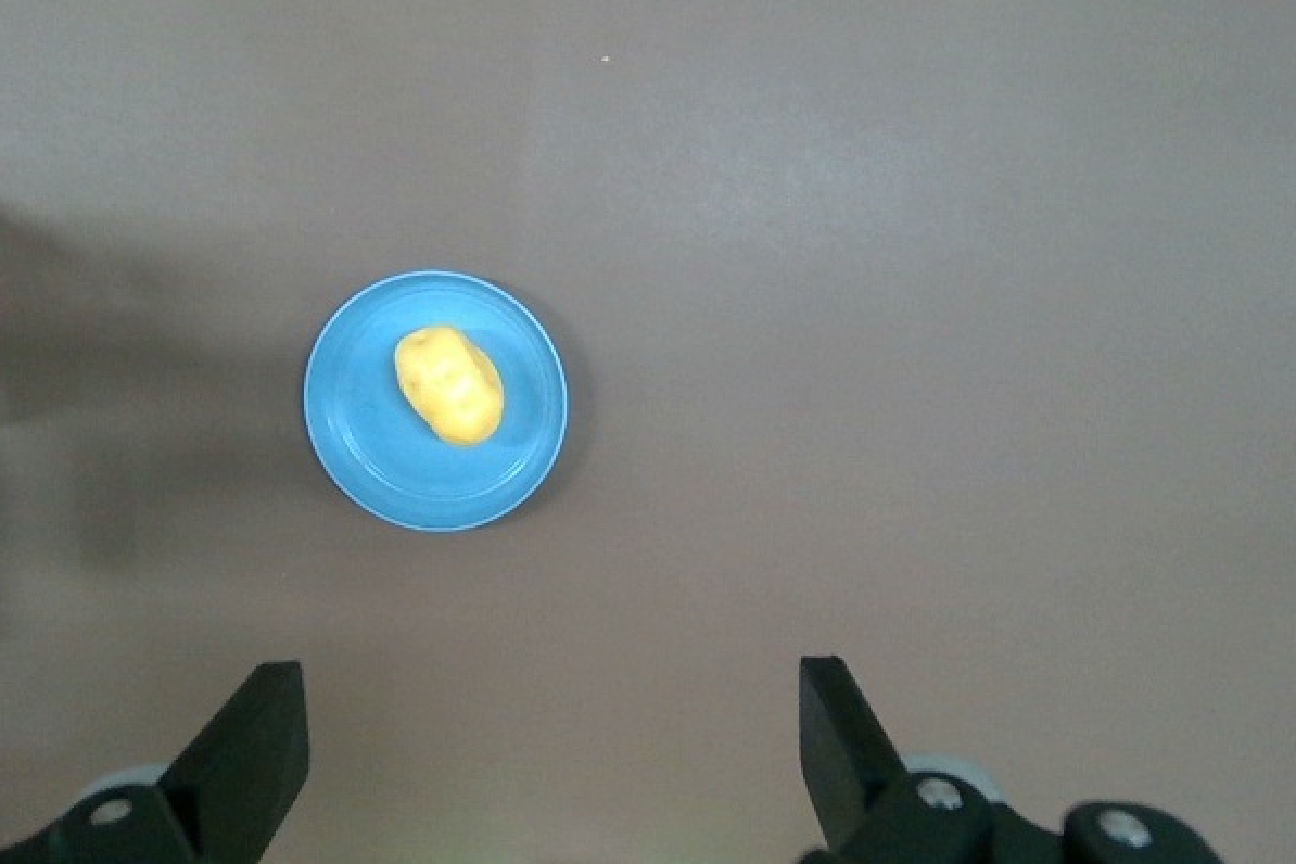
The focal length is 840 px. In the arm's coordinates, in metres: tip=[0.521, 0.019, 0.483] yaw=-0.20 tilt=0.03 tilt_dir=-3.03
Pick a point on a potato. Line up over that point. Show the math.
Potato: at (452, 385)
Going straight down, the gripper lands at: (608, 366)
Error right in the picture: about -0.110 m
Error up in the picture: about -0.006 m
Picture right, in the arm's axes = (cos(yaw), sin(yaw)) = (cos(-0.20), sin(-0.20)) = (0.980, -0.199)
Picture up, in the arm's axes = (-sin(yaw), cos(yaw)) = (0.199, 0.980)
Move = error right * picture right + error up * picture up = -0.110 * (0.980, -0.199) + (-0.006) * (0.199, 0.980) = (-0.109, 0.016) m
New position = tip + move = (0.521, 0.019) + (-0.109, 0.016) = (0.412, 0.035) m
Length of the move = sqrt((-0.109)^2 + 0.016^2) = 0.110 m
Lined up before the move (within 0.02 m)? 0.110 >= 0.02, so no
